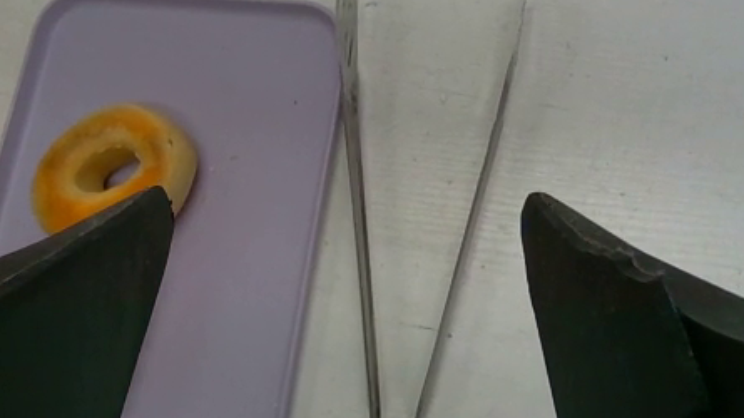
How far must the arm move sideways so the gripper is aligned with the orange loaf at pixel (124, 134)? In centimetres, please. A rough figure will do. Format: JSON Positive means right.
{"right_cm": -14}
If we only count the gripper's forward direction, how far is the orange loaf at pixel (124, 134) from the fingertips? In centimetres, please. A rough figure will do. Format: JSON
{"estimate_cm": 15}
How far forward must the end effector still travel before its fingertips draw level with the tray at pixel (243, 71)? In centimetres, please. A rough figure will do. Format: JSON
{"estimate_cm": 21}
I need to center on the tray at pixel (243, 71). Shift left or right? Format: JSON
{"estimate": "left"}
